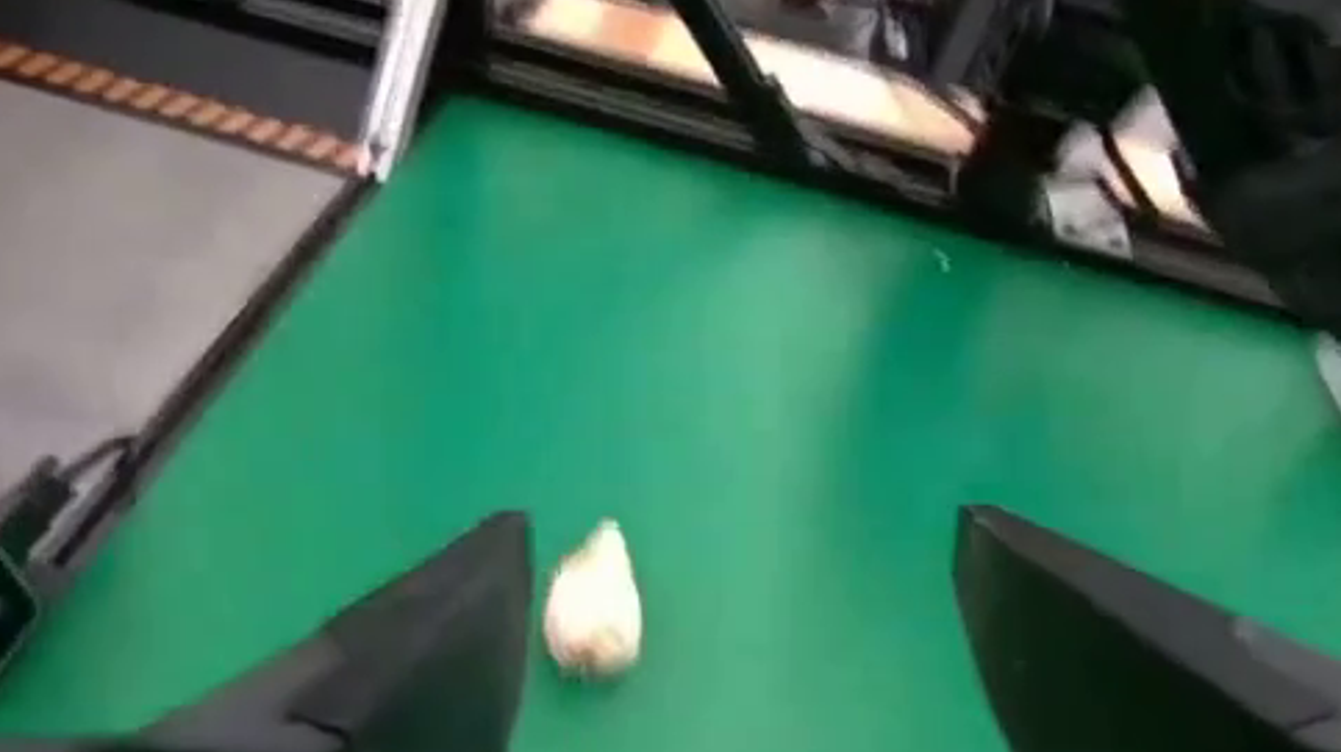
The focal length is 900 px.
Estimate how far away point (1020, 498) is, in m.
0.449
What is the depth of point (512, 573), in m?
0.092
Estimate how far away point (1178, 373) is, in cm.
53.7
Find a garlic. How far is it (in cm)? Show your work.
Pixel: (595, 600)
Opposite edges: (592, 534), (592, 675)
Span in the image = 675 − 534 = 141 px
True span ≈ 5.6 cm
Distance from the camera = focal length × true span / span in the image = 900 × 5.6 / 141 = 35.7 cm
